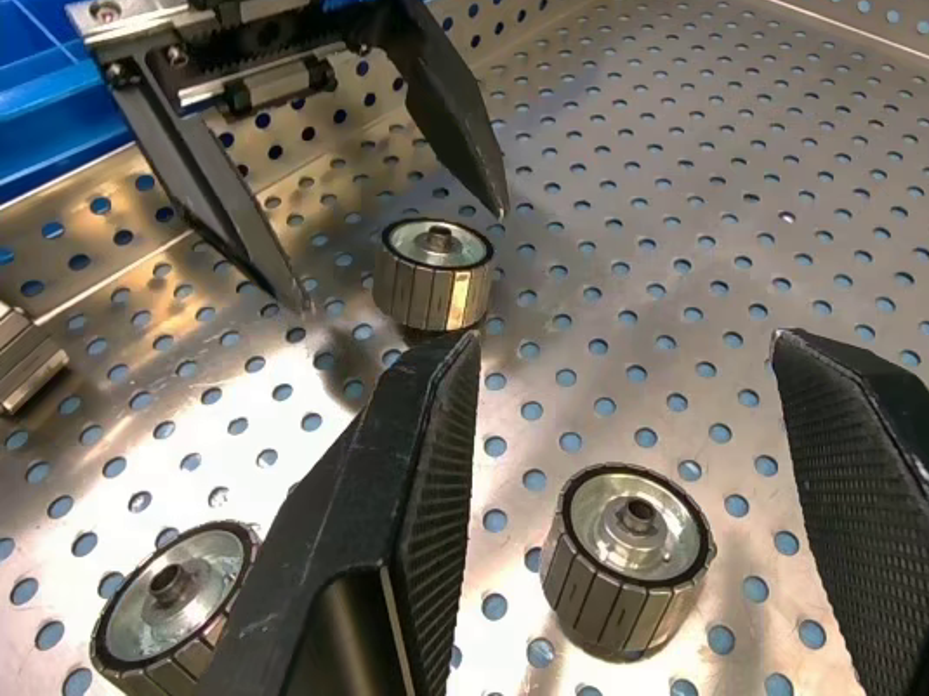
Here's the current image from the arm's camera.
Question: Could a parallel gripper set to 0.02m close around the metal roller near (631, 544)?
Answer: No.

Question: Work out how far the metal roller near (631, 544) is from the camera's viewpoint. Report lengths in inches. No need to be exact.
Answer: About 6in from the camera.

